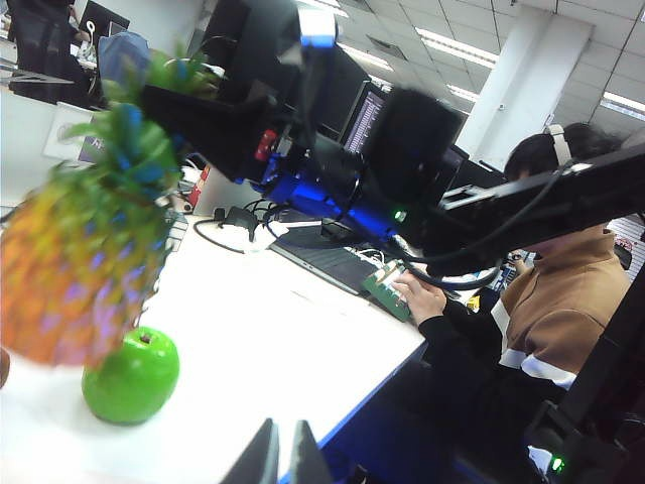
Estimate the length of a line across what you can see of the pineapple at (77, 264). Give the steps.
Actual span ~ 15.7 cm
Opposite edges: (26, 356), (155, 124)
Span in the image = sqrt((155 - 26)**2 + (356 - 124)**2) = 265 px
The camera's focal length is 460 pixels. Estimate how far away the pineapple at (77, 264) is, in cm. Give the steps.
Distance from the camera = focal length * actual span / span in the image = 460 * 15.7 / 265 = 27.3 cm
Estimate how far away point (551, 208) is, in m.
0.366
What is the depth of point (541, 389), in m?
0.827
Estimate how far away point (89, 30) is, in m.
3.566
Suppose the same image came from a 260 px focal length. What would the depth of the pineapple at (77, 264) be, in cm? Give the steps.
Distance from the camera = focal length * actual span / span in the image = 260 * 15.7 / 265 = 15.4 cm
